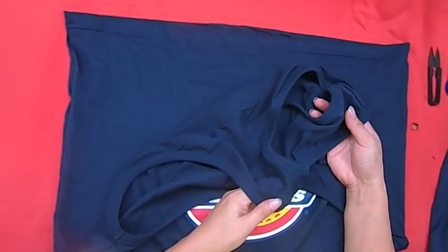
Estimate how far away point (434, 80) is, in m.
0.483
